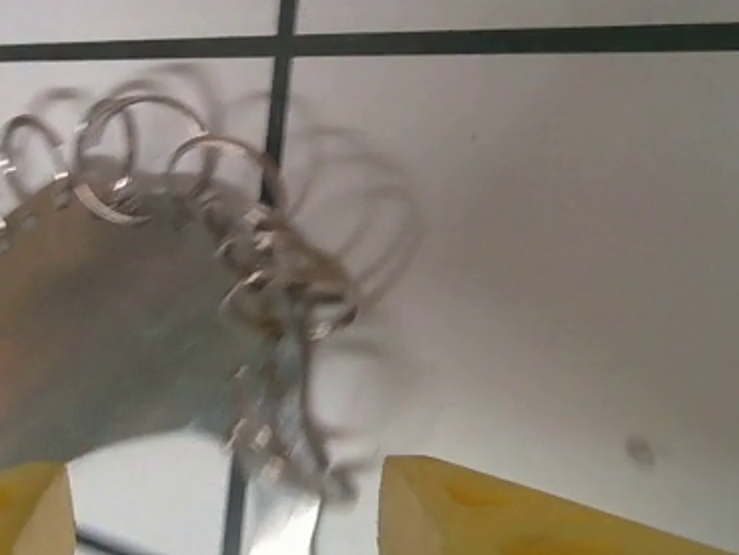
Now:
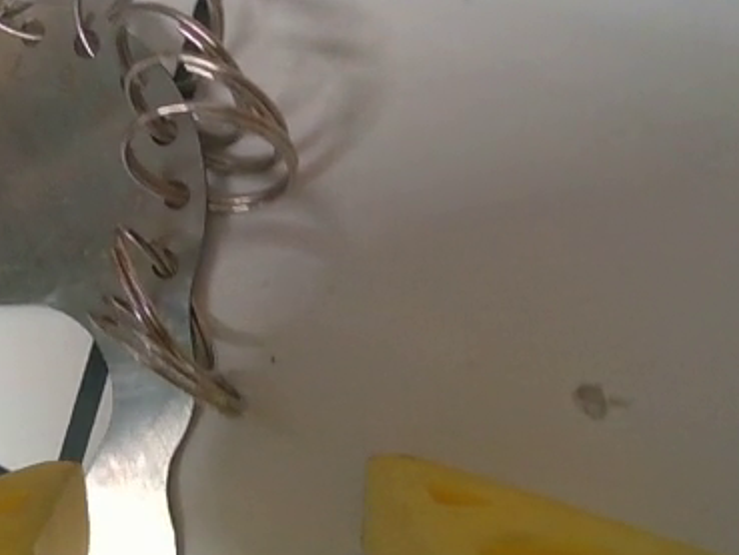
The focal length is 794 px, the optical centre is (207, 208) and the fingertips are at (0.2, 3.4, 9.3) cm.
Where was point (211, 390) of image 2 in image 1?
[329, 485]
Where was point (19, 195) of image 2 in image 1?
[151, 346]
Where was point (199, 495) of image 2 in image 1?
out of view
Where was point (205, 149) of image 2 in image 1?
[290, 290]
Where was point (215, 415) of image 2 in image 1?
[336, 505]
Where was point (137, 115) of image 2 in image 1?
[231, 277]
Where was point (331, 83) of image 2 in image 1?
[377, 222]
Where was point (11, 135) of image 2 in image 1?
[137, 299]
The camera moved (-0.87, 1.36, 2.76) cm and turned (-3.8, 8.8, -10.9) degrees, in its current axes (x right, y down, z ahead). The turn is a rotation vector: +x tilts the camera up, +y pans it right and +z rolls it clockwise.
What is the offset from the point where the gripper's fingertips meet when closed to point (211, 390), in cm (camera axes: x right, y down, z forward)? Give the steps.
Match in image 1: (329, 485)
Lens distortion: small
With the camera's turn undone = (329, 485) rotated by (3.8, -8.8, 10.9) degrees = (158, 432)
Disparity in x = 158 - 211 = -53 px
Pixels from centre = 158 - 207 = -49 px
Depth = (focal length · move right - pixels from centre · move ahead) / disparity = (794 · (-0.87) - (-49) · 2.76) / (-53) = (-690.78 - (-135.24)) / (-53) = -555.54 / (-53) = 10.5 cm
Right of the camera = (x - centre x) · depth / focal length = (211 - 207) · 10.5 / 794 = 0.1 cm
Down from the camera = (y - centre y) · depth / focal length = (390 - 208) · 10.5 / 794 = 2.4 cm
Offset = (right, down, depth) - fingertips = (0.1, 2.4, 10.5) - (0.2, 3.4, 9.3) = (-0.1, -1.0, 1.2) cm
Would closing now pinch that exact spot? no
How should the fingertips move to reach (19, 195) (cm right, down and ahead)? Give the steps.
Match in image 1: (151, 346)
Lens distortion: small
With the camera's turn undone = (151, 346) rotated by (3.8, -8.8, 10.9) degrees = (7, 270)
Disparity in y = 270 - 195 = 75 px
Pixels from centre = 270 - 208 = 62 px
Depth = (focal length · move down - pixels from centre · move ahead) / disparity = (794 · 1.36 - 62 · 2.76) / 75 = (1079.84 - 171.12) / 75 = 908.72 / 75 = 12.1 cm
Right of the camera = (x - centre x) · depth / focal length = (19 - 207) · 12.1 / 794 = -2.9 cm
Down from the camera = (y - centre y) · depth / focal length = (195 - 208) · 12.1 / 794 = -0.2 cm
Offset = (right, down, depth) - fingertips = (-2.9, -0.2, 12.1) - (0.2, 3.4, 9.3) = (-3.1, -3.6, 2.8) cm
Would closing now pinch that exact spot? no
